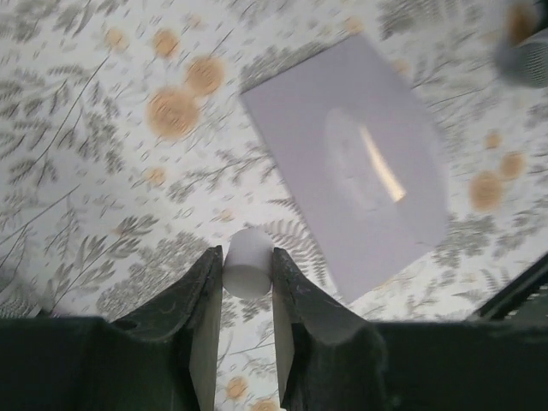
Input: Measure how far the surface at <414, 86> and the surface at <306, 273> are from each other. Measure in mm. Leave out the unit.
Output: 205
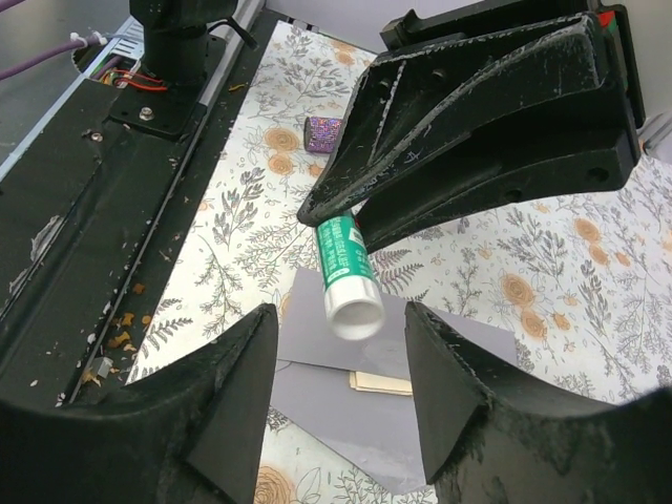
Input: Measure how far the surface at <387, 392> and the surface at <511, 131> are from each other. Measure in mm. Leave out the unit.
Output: 245
